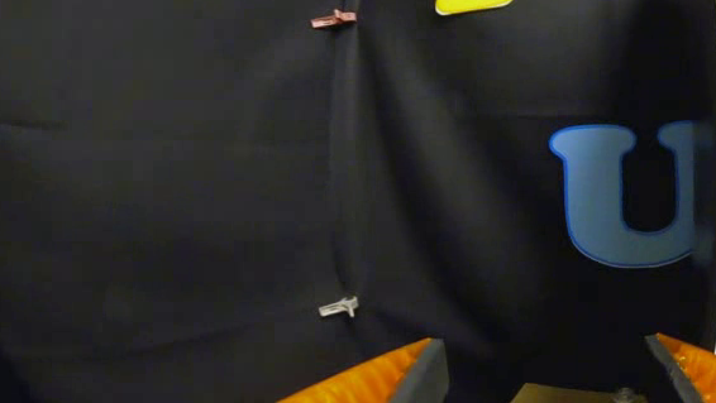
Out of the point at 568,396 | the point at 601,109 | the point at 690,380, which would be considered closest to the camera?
the point at 690,380

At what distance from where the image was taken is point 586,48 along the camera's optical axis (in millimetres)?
603

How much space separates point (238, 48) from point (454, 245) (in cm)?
62.6

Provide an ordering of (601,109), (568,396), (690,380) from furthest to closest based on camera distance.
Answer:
(568,396)
(601,109)
(690,380)

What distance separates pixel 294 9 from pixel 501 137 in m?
0.543

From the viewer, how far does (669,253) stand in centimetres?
57.2

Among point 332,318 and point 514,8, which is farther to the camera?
point 332,318

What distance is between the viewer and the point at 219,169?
699mm

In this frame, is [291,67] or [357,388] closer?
[357,388]

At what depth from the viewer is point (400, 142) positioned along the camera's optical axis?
2.776 feet

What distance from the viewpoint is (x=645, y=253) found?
60.3cm

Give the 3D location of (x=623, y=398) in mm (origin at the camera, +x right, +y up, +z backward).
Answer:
(334, -347, -432)

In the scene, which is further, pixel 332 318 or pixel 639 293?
pixel 332 318

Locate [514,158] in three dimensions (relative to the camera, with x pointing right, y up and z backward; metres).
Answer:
(0.301, 0.094, -0.736)

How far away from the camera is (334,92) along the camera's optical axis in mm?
878

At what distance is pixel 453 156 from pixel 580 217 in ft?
0.959

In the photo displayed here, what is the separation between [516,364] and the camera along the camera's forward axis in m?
0.824

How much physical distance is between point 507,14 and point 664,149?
1.435 feet

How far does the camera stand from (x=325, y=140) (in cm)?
87.9

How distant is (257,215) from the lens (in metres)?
0.762

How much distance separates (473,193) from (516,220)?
108mm

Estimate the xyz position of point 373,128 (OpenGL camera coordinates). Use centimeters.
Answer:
(3.1, 17.7, -87.1)

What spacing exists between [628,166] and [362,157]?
1.794 feet
